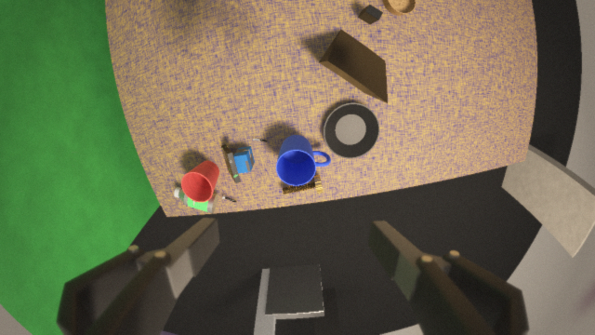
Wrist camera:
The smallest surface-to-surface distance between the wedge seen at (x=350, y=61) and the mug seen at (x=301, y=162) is 0.166 m.
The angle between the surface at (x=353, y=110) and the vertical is 60 degrees.
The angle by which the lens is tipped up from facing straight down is 26 degrees.
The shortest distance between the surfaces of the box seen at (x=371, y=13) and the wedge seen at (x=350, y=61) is 0.048 m.
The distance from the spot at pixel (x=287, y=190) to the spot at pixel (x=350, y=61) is 0.351 m.
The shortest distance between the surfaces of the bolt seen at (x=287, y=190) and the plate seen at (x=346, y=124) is 0.069 m.
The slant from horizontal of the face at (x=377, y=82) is 57 degrees.
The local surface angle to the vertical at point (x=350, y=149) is 60 degrees.
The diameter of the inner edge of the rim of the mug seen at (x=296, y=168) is 0.080 m.
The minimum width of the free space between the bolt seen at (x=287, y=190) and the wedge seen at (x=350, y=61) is 0.234 m.
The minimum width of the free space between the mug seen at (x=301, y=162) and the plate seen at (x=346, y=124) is 0.016 m.
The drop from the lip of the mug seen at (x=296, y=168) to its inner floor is 0.102 m.
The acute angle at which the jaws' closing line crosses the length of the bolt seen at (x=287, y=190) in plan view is 14 degrees.
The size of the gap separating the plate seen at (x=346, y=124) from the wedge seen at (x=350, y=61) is 0.026 m.
